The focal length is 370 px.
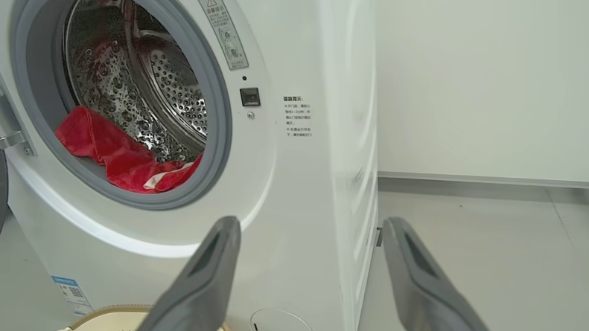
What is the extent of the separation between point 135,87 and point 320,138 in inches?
23.04

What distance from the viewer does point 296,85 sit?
15.92 inches

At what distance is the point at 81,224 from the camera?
0.60m

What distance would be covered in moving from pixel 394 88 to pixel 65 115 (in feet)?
2.36

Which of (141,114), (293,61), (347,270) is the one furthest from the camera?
(141,114)

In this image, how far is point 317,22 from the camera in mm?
384

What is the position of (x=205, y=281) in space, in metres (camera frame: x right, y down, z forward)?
(-0.021, 0.027, 0.082)

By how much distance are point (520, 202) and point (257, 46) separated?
0.86 metres

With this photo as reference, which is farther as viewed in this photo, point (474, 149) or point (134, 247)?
point (474, 149)

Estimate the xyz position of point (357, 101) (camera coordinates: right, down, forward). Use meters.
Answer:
(0.088, -0.090, 0.537)

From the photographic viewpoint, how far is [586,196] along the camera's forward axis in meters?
0.93

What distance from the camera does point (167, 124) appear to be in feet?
2.76

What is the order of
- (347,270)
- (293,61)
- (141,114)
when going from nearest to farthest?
(293,61) < (347,270) < (141,114)

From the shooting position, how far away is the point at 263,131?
448mm

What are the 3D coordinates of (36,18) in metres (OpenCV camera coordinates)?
(-0.324, -0.184, 0.480)

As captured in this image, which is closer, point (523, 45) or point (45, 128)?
point (45, 128)

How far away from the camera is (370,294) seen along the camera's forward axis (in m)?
0.71

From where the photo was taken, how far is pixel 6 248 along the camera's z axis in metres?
1.08

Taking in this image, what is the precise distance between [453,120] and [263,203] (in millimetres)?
658

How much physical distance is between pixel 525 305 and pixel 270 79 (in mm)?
606

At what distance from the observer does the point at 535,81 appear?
845 millimetres

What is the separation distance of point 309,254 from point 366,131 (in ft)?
0.80

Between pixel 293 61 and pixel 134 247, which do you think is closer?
pixel 293 61
